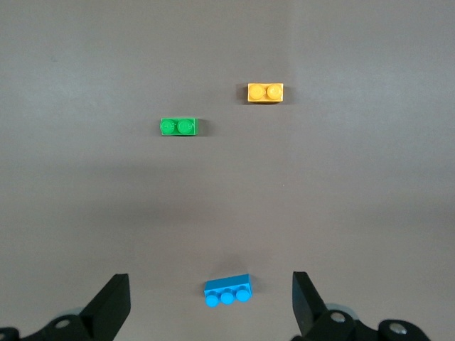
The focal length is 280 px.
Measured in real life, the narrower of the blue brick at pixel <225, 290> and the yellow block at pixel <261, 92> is the yellow block.
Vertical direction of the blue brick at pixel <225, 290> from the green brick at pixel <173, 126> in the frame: down
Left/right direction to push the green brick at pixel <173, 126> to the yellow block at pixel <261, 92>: right.
